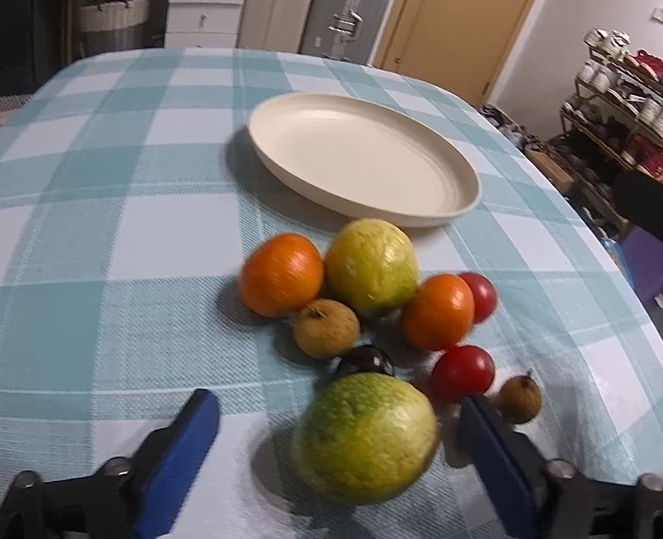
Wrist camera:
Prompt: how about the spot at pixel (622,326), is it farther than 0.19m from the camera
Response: Yep

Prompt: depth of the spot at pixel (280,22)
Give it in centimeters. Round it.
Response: I'd say 156cm.

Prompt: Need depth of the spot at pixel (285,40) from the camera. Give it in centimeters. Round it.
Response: Maybe 165cm.

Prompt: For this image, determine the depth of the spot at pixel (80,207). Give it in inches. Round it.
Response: The depth is 9in.

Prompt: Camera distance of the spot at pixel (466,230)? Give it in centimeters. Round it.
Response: Looks like 32cm.

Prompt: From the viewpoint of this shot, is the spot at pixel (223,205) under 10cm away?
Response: Nope

